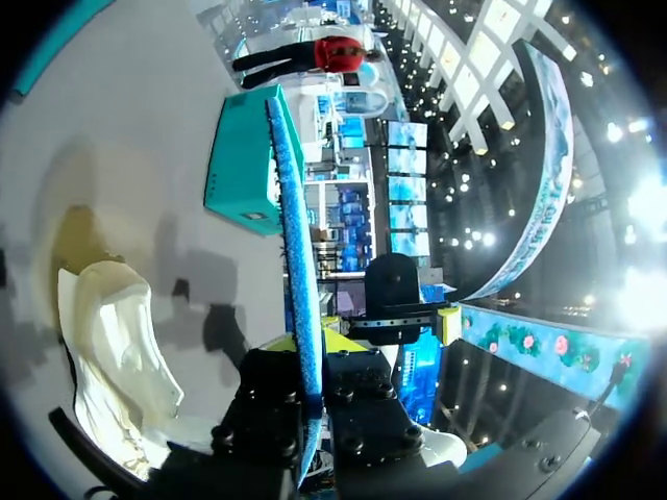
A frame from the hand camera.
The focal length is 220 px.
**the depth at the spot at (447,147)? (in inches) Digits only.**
224.4

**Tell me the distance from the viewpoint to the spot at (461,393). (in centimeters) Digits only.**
428.0

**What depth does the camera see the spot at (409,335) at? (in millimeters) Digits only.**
226

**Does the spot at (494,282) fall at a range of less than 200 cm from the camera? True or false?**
False.

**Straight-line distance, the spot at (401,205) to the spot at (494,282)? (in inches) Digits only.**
151.4

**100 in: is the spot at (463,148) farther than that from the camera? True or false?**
True.

